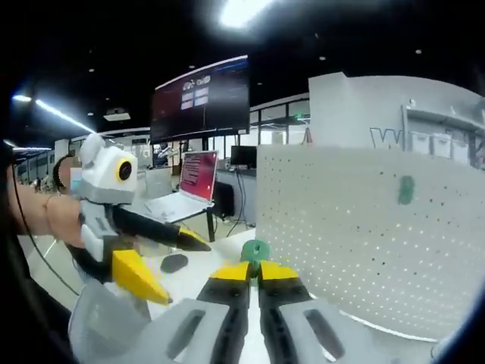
Can you tell how far the monitor near (201,97) is from the camera?
[A] 0.602 metres [B] 0.940 metres
[A]
Can you tell how far the surface at (171,215) is from the camera?
[A] 0.606 metres [B] 0.322 metres
[A]
Please give distance of the monitor near (201,97) from the surface at (316,77).
[A] 1.364 metres [B] 0.951 metres [C] 1.958 metres [D] 2.809 metres
[D]
Quick one: the surface at (171,99) nearer the lens than the surface at (316,77)?
[A] Yes [B] No
[A]
Looking at this photo, what's the depth of the surface at (195,179)?
[A] 0.800 metres [B] 0.520 metres
[A]
Guess how far the surface at (350,110) is from the lens.
[A] 3.041 metres [B] 1.437 metres [C] 2.091 metres
[C]
